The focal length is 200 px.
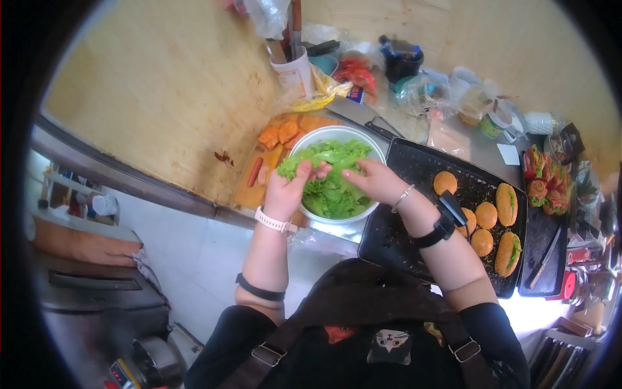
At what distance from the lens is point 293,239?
4.331 feet

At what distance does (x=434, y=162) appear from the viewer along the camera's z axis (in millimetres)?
578

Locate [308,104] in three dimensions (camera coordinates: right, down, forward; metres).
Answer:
(-0.075, -0.367, 0.668)

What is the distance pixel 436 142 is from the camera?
573 mm

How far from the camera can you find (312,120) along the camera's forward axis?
663 mm

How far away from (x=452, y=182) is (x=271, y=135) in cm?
61.2

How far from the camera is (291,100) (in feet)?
1.995

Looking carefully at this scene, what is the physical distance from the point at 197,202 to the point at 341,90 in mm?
617

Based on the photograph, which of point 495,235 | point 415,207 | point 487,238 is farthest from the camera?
point 495,235

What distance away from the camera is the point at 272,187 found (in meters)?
0.300

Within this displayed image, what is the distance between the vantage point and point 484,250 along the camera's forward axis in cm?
45.8

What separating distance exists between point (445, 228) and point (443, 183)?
0.303 metres

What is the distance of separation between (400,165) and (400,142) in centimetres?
8.1

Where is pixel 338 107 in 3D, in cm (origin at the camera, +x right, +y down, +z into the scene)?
(4.2, -45.5, 86.5)

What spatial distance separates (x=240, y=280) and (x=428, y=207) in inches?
14.02

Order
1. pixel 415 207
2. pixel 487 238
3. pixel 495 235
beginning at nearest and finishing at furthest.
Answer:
1. pixel 415 207
2. pixel 487 238
3. pixel 495 235

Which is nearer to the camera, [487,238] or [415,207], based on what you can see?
[415,207]

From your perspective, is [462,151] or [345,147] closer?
[345,147]

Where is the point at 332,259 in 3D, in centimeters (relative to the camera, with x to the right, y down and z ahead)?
(2.1, 37.9, 132.1)

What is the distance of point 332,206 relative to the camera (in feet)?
1.747

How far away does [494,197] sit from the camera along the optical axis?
1.704 ft

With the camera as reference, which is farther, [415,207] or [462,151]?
[462,151]

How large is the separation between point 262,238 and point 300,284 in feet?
3.594
